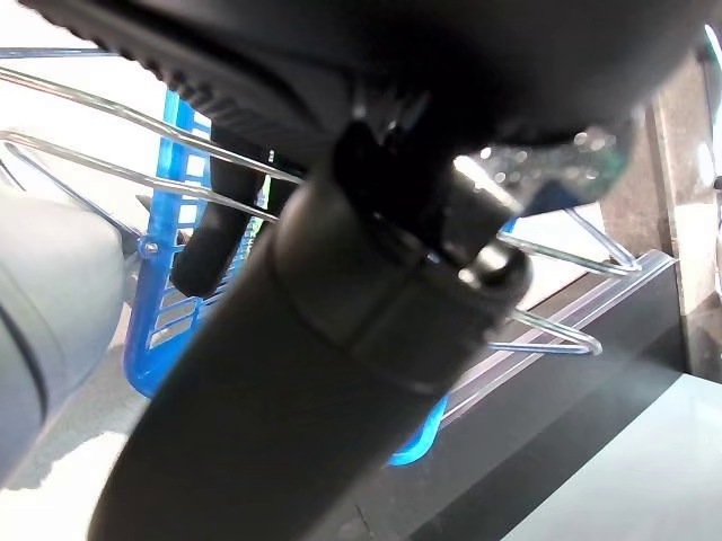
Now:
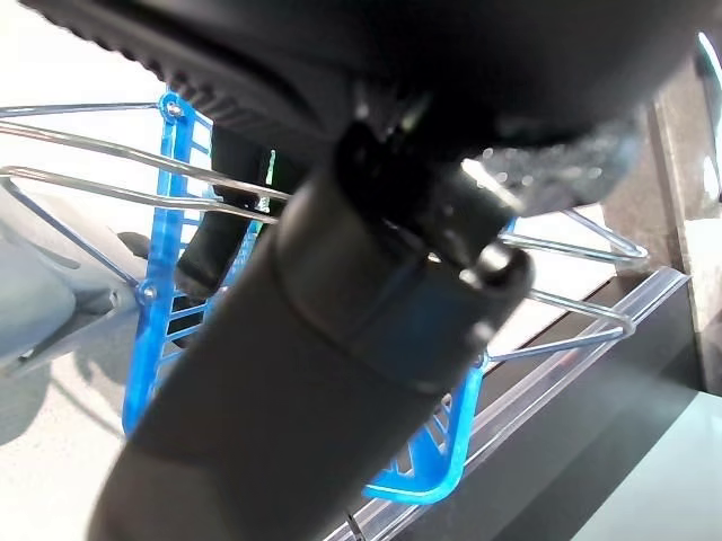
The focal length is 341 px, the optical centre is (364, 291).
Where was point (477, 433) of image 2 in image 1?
[457, 391]
